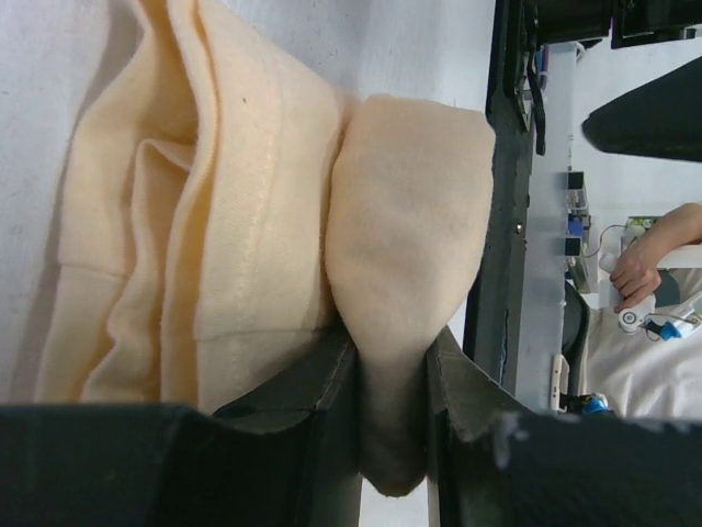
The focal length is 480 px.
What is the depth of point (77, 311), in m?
0.073
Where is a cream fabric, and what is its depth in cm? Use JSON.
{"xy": [194, 306], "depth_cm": 8.0}
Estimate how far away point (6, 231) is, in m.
0.065
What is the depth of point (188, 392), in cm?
8.1
